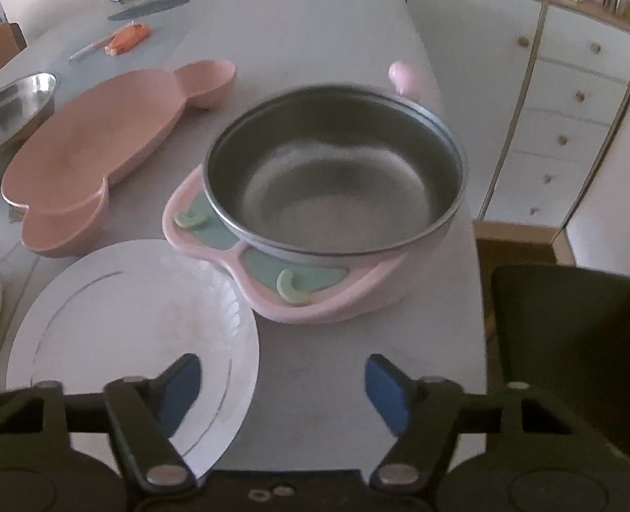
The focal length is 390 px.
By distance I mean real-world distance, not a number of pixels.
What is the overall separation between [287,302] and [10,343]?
208mm

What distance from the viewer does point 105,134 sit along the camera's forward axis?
32.2 centimetres

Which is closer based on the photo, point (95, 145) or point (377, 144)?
point (377, 144)

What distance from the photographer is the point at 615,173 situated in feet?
2.596

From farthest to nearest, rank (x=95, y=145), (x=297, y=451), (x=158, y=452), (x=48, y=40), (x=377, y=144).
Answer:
(x=48, y=40) > (x=95, y=145) > (x=377, y=144) > (x=297, y=451) > (x=158, y=452)

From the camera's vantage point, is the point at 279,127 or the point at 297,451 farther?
the point at 279,127

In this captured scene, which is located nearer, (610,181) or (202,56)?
(202,56)

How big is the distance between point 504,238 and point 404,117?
110.1 centimetres

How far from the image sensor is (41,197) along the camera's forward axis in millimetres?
263

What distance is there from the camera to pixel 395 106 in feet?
0.667

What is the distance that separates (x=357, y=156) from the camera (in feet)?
0.721

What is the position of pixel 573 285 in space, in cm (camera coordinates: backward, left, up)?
(-55.2, -43.4, -4.5)

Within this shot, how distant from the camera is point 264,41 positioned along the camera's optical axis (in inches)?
16.78

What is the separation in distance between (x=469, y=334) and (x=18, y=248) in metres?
0.329

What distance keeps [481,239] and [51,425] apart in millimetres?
1245

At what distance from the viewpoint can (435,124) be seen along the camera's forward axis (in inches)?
7.52

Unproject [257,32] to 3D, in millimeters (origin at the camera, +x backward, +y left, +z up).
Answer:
(-447, 70, 291)

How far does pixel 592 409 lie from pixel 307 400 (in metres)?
0.501

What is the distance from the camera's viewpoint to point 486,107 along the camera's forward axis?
0.800 metres

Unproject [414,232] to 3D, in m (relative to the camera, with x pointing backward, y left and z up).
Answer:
(-0.189, -0.049, 0.012)

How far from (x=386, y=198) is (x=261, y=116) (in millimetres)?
82

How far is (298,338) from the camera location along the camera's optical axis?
20.2cm

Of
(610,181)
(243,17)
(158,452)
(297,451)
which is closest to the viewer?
(158,452)
